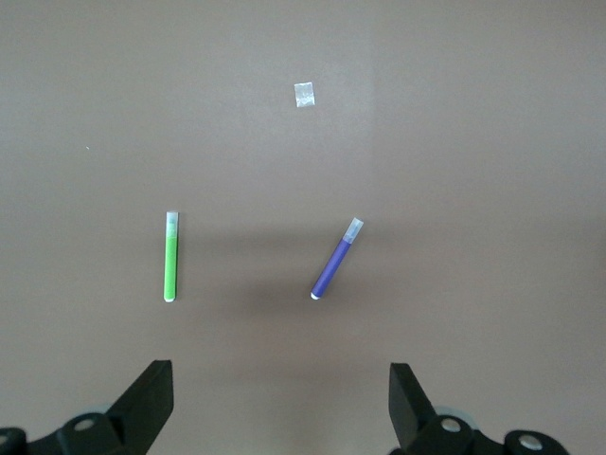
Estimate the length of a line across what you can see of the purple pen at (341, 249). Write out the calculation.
Real span ≈ 13.0 cm
Endpoints: (313, 298), (358, 220)
Span in pixels = √((358 - 313)² + (298 - 220)²) = 90 px
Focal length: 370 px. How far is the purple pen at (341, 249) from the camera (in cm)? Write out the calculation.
Depth = focal length · real span / span in pixels = 370 · 13.0 / 90 = 53.4 cm
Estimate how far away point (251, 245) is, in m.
0.527
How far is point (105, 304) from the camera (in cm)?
54.3
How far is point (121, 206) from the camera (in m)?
0.515
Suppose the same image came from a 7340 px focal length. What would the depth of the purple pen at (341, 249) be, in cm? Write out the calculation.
Depth = focal length · real span / span in pixels = 7340 · 13.0 / 90 = 1060.2 cm
